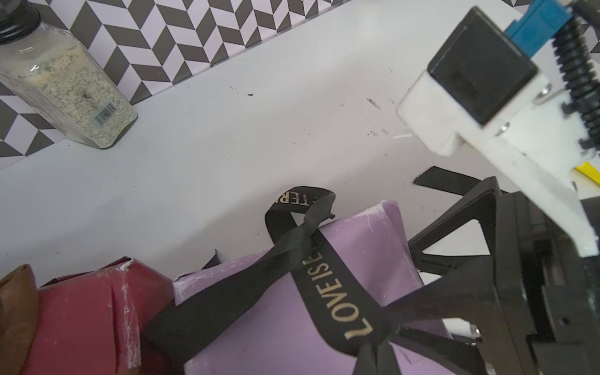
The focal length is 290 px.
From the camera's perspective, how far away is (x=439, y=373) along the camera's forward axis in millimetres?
151

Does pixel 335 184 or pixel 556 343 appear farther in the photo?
pixel 335 184

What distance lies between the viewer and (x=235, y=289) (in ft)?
0.56

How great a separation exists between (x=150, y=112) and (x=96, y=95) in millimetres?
62

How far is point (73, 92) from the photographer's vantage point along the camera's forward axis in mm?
299

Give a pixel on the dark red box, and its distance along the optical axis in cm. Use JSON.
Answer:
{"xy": [75, 327], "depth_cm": 18.2}

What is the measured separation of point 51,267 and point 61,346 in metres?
0.14

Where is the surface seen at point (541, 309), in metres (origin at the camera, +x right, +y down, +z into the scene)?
(0.089, 0.043, 0.094)

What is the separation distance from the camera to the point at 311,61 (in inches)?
15.44

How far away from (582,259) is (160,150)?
14.09 inches

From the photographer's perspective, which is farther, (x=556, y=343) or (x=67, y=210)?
(x=67, y=210)

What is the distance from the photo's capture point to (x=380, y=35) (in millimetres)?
413

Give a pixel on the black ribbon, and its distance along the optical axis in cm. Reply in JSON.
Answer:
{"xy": [327, 291], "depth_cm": 15.7}

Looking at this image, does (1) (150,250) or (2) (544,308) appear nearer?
(2) (544,308)

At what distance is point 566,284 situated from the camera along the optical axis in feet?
0.27

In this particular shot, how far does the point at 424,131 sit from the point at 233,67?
13.41 inches

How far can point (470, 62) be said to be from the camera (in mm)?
89

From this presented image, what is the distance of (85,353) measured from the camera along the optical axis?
17.6 cm

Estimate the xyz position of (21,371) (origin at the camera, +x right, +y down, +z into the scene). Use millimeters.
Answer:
(-133, 84, 176)
